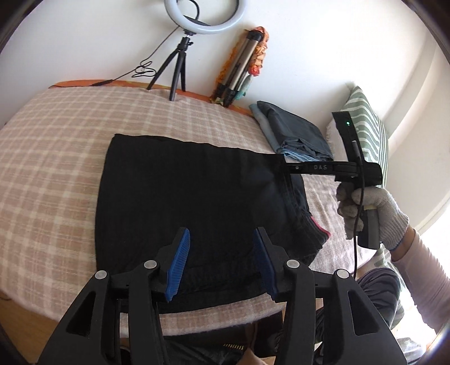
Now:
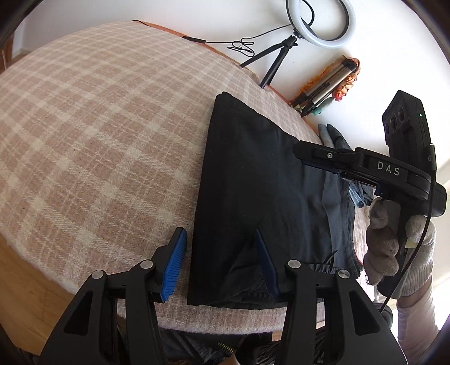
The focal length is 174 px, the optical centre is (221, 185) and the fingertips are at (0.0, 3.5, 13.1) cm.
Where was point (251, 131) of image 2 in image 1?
[136, 163]
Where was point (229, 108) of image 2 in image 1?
[118, 148]
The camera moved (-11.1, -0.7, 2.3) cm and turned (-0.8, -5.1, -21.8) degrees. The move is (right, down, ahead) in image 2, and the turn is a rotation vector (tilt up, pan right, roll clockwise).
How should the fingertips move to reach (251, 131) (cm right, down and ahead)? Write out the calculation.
Match in image 1: (136, 163)
Lens distortion: too large to triangulate
Depth: about 19.7 cm
Right of the camera: about 3.5 cm
Down from the camera: about -6.4 cm
Offset = (right, down, depth) - fingertips = (3.5, -6.4, 19.7) - (0.0, 3.5, 13.1) = (3.5, -9.9, 6.6) cm
If I closed now, would that point be between the fingertips? no
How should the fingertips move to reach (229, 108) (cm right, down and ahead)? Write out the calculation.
Match in image 1: (118, 148)
Lens distortion: too large to triangulate
Depth: about 20.0 cm
Right of the camera: about 1.0 cm
Down from the camera: about -9.7 cm
Offset = (right, down, depth) - fingertips = (1.0, -9.7, 20.0) - (0.0, 3.5, 13.1) = (1.0, -13.2, 6.9) cm
If I closed now, would that point be between the fingertips? no
